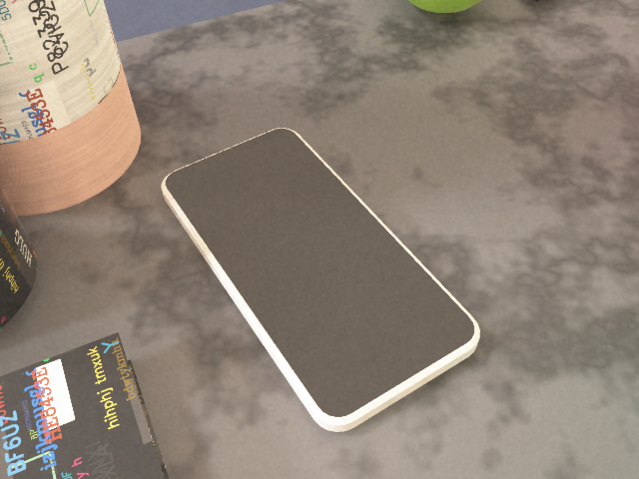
Q1. Please verify whether the lens is less than 10 cm from the phone near (319, 277).
A1. no

Q2. Looking at this photo, what's the depth of the point at (93, 155) in cm? Tell me briefly.
A2. About 28.6 cm from the camera.

Q3. the depth at the point at (348, 356) in cm? Tell me briefly.
A3. Roughly 23.3 cm.

Q4. If you stretched a string from the phone near (319, 277) straight to the point at (359, 63), how long would it be in cm? Tell me briefly.
A4. Looks like 15.2 cm.

